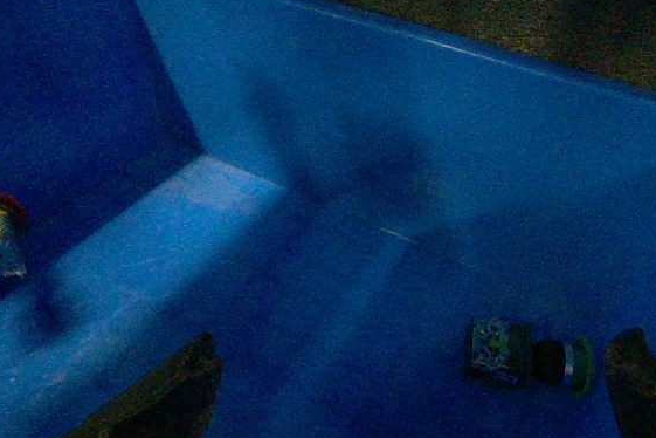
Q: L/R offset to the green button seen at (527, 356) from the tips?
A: right: 0.089m
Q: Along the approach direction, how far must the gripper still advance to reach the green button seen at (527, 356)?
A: around 0.140m
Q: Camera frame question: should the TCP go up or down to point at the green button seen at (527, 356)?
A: down
